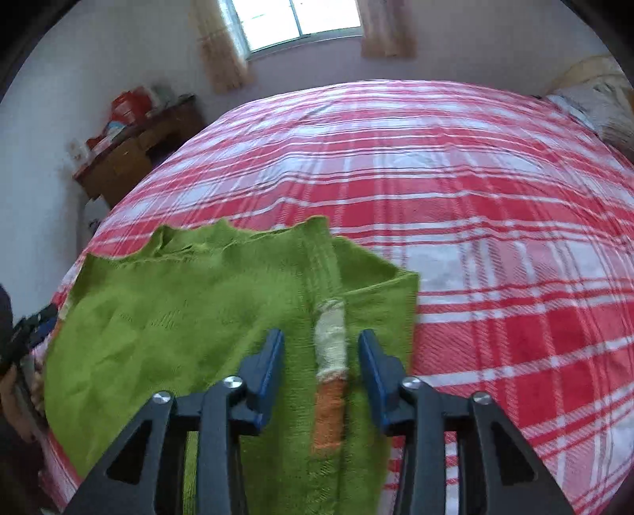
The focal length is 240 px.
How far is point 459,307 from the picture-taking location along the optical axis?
0.135m

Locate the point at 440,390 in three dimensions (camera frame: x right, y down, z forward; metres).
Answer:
(0.066, 0.063, 0.108)

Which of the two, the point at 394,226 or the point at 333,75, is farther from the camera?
the point at 333,75

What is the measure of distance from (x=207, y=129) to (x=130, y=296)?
0.820 m

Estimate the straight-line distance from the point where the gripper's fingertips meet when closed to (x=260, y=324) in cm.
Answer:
3.7

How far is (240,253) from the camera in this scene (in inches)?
7.63

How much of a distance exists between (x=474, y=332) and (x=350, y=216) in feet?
0.454

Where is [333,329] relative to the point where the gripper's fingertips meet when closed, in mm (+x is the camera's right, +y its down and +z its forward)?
(7, -7, -6)

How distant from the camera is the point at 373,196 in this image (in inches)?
8.70

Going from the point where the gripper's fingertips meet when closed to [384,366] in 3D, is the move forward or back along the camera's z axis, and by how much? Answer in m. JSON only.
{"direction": "back", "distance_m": 0.042}

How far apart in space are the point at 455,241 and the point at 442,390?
0.112 metres

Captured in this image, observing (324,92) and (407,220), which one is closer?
(407,220)

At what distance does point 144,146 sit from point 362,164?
1767mm

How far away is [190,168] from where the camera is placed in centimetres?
43.1

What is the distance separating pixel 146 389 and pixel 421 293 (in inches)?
8.19

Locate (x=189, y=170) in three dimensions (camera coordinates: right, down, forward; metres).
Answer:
(-0.272, -0.216, 0.428)

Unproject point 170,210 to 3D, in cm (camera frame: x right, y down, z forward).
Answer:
(-22.9, -9.6, 32.0)

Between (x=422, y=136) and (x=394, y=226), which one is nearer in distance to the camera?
(x=394, y=226)

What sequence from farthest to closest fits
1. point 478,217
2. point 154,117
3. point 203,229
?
point 154,117
point 203,229
point 478,217

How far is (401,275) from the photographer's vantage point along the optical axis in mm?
152

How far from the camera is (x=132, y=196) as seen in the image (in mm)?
453

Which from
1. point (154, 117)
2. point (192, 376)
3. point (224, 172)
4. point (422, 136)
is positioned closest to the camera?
point (192, 376)

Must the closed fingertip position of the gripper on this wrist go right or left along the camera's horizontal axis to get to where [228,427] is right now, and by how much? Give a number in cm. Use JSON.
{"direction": "left", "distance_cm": 2.7}

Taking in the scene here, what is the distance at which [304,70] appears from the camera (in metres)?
1.360

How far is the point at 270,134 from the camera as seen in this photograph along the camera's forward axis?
0.434 meters

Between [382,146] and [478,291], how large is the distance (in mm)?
241

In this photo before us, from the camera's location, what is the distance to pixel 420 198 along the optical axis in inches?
8.08
